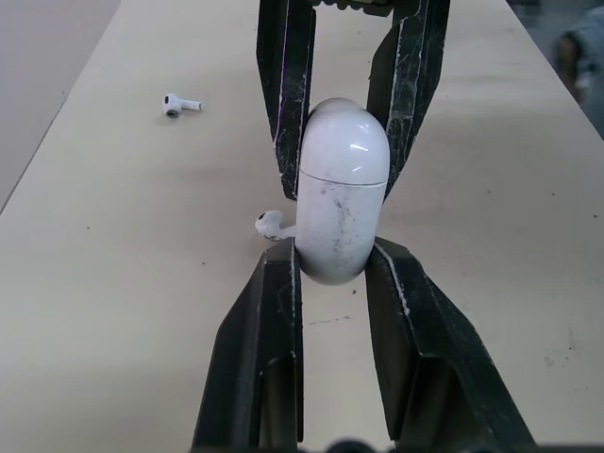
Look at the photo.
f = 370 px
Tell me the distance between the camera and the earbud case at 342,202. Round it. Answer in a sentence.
In camera coordinates, the earbud case at 342,202 has a depth of 8 cm.
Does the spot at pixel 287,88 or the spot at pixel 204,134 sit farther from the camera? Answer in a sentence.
Between the spot at pixel 287,88 and the spot at pixel 204,134, the object deeper in the scene is the spot at pixel 204,134.
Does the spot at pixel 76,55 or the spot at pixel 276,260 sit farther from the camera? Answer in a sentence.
Of the spot at pixel 76,55 and the spot at pixel 276,260, the more distant from the viewpoint is the spot at pixel 76,55.
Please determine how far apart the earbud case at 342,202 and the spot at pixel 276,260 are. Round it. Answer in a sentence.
The real-world distance between the earbud case at 342,202 and the spot at pixel 276,260 is approximately 2 cm.
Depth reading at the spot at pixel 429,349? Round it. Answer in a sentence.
The spot at pixel 429,349 has a depth from the camera of 6 cm.
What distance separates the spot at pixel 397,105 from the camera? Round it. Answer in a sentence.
From where the picture was taken, the spot at pixel 397,105 is about 10 cm away.
